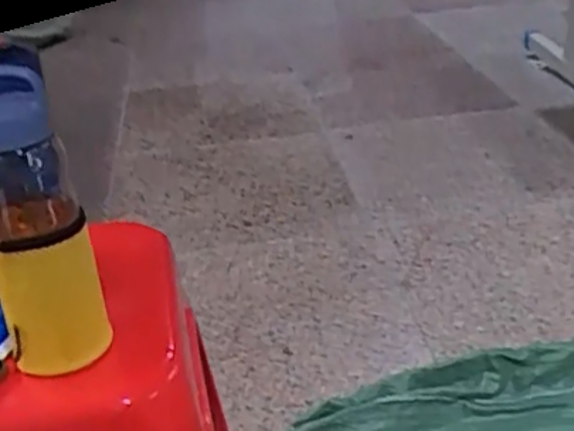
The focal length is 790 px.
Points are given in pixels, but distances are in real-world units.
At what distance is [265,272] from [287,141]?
0.411 metres

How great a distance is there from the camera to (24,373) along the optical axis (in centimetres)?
60.4

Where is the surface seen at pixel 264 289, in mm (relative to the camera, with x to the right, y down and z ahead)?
(-41, 135, 1444)

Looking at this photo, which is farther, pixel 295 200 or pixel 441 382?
pixel 295 200

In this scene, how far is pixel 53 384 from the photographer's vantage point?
2.006 feet

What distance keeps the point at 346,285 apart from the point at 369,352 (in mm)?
183

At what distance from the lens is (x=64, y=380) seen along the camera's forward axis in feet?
2.018

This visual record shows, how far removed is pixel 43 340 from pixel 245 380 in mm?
717

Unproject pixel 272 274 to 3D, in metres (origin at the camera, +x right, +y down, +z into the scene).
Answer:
(-0.027, 0.112, 1.510)

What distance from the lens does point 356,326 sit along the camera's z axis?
1366mm

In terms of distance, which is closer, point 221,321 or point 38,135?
point 38,135

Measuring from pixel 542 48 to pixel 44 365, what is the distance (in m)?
1.731

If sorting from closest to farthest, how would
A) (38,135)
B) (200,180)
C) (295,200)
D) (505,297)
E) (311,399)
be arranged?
1. (38,135)
2. (311,399)
3. (505,297)
4. (295,200)
5. (200,180)

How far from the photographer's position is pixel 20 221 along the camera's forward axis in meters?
0.582

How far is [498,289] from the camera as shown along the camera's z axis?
141.9 centimetres

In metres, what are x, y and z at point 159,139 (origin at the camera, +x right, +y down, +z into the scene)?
(-0.301, -0.179, 1.876)

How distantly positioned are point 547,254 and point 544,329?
0.193 metres

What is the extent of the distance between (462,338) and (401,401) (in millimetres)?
274

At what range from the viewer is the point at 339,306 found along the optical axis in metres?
1.431

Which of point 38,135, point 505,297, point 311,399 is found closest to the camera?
point 38,135

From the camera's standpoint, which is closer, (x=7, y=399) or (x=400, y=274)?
(x=7, y=399)

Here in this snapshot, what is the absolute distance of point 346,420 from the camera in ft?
3.675

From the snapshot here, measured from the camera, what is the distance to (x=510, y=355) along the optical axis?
1.172m
